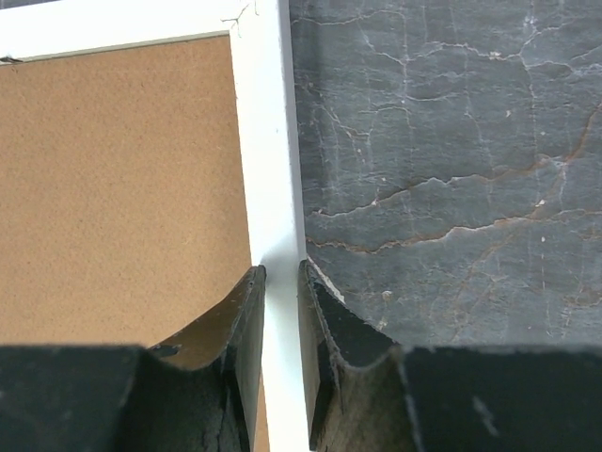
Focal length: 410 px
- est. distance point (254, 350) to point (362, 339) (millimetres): 40
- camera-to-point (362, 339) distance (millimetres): 81
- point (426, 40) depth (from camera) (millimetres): 154
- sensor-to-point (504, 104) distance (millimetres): 155
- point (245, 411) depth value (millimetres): 85
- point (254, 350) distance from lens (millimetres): 110
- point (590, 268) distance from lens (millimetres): 163
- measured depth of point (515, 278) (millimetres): 167
